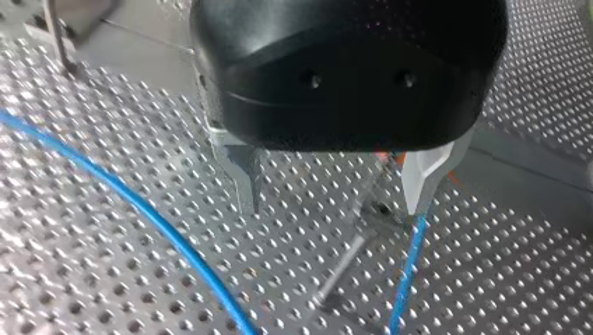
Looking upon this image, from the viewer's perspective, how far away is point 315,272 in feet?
1.100

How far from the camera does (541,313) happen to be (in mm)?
362

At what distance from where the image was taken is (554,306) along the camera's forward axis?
37.2 centimetres

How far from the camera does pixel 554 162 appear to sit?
0.492m

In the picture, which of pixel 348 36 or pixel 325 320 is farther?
pixel 325 320

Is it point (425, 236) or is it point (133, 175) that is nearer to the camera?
point (133, 175)

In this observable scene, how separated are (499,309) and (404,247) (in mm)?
91

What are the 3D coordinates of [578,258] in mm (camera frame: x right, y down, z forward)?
(269, 79, 413)

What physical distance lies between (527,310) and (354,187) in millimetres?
179

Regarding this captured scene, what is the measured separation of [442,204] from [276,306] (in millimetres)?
196

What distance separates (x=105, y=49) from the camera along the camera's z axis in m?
0.427

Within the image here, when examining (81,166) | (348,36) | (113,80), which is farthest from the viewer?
(113,80)

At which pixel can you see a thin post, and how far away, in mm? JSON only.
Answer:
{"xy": [350, 251], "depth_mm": 261}

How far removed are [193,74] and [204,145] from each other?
0.093m

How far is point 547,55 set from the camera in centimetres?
64.4

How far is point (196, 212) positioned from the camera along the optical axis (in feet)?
1.121

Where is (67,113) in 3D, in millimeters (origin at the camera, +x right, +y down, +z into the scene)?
(-203, -56, 375)

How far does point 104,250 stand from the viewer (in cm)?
30.6
